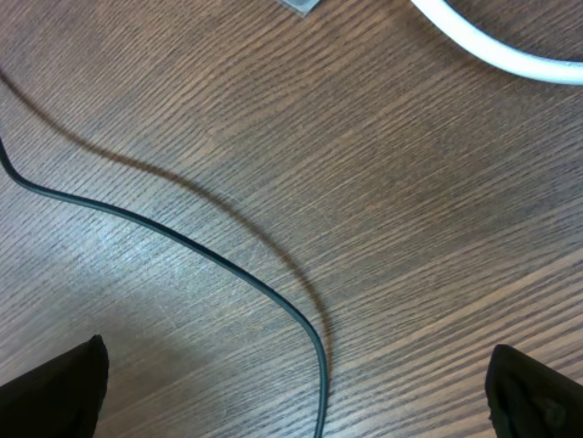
- Estimate how far from the lens the point at [156, 184] is.
[1] 1.6 inches
[2] 4.7 inches
[3] 8.0 inches
[4] 2.8 inches
- 3
- Estimate how far from the lens the point at [560, 20] is.
[1] 2.2 inches
[2] 5.7 inches
[3] 3.6 inches
- 2
- Estimate how far from the lens the point at [135, 196] is.
[1] 8.1 inches
[2] 5.8 inches
- 1
- Estimate how far from the lens the point at [283, 372] is.
[1] 13.1 inches
[2] 8.0 inches
- 2
- Estimate how far from the lens the point at [163, 396] is.
[1] 2.1 inches
[2] 18.3 inches
[3] 8.9 inches
[4] 4.3 inches
- 3
- Estimate how far from the lens the point at [292, 191] is.
[1] 15.2 inches
[2] 7.3 inches
- 2
